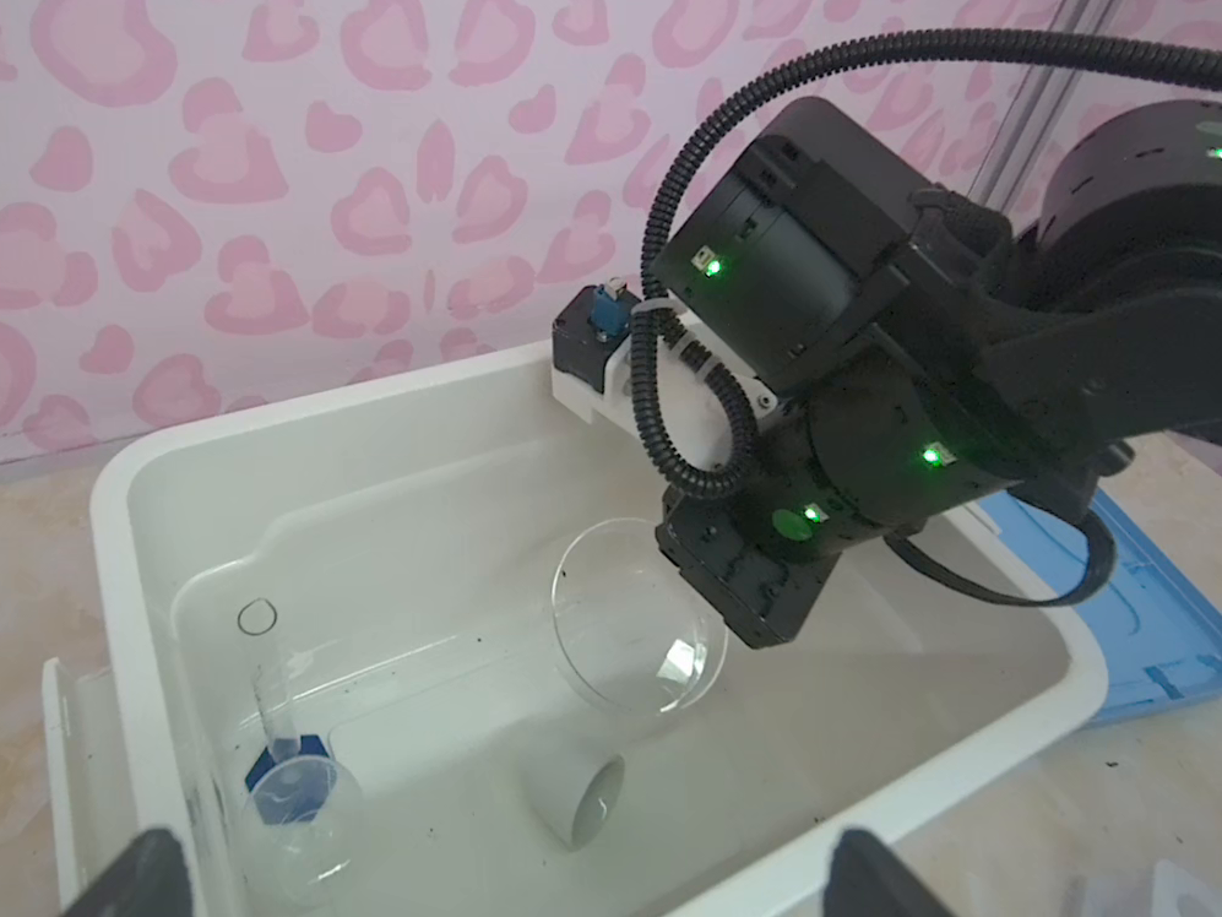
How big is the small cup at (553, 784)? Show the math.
True size ≈ 5.0 cm
Edges: (519, 772), (614, 806)
Apparent size = √((614 − 519)² + (806 − 772)²) = 101 px
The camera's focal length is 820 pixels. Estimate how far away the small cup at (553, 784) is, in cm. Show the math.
Distance from the camera = focal length × true size ÷ apparent size = 820 × 5.0 ÷ 101 = 40.6 cm
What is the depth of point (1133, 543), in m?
0.580
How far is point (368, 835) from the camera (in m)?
0.391
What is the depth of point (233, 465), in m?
0.340
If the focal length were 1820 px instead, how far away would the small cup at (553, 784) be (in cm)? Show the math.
Distance from the camera = focal length × true size ÷ apparent size = 1820 × 5.0 ÷ 101 = 90.1 cm
